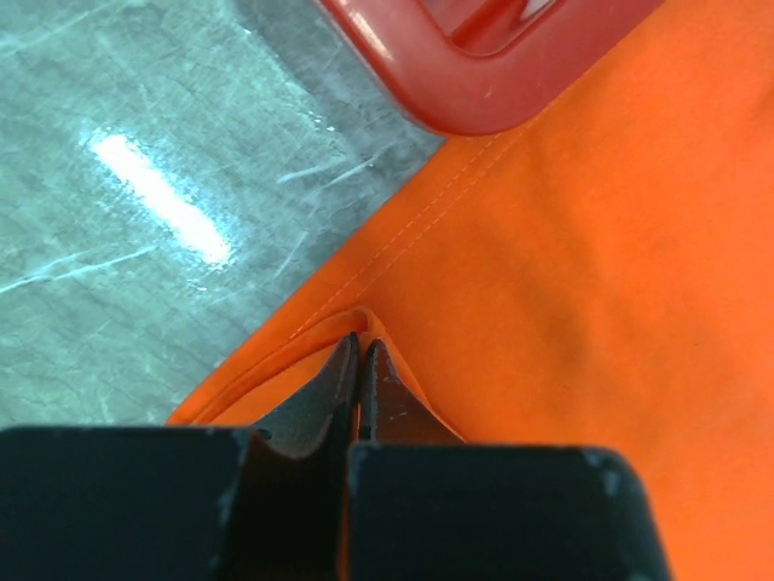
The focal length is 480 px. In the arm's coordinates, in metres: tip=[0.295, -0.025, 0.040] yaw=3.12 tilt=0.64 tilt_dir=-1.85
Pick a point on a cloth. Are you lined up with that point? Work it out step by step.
Cloth: pixel (562, 285)
Spot straight below the gripper: (356, 322)
Offset right in the picture ≈ 0.081 m
Offset up in the picture ≈ 0.012 m
Picture right, in the arm's axes = (cos(yaw), sin(yaw)) = (cos(3.12), sin(3.12)) = (-1.000, 0.022)
Picture up, in the arm's axes = (-sin(yaw), cos(yaw)) = (-0.022, -1.000)
Move = offset right * picture right + offset up * picture up = 0.081 * (-1.000, 0.022) + 0.012 * (-0.022, -1.000) = (-0.081, -0.010) m
Target = tip + move = (0.295, -0.025) + (-0.081, -0.010) = (0.214, -0.035) m
Length of the move = sqrt((-0.081)^2 + (-0.010)^2) = 0.082 m
Lined up (within 0.02 m)? 0.082 >= 0.02, so no
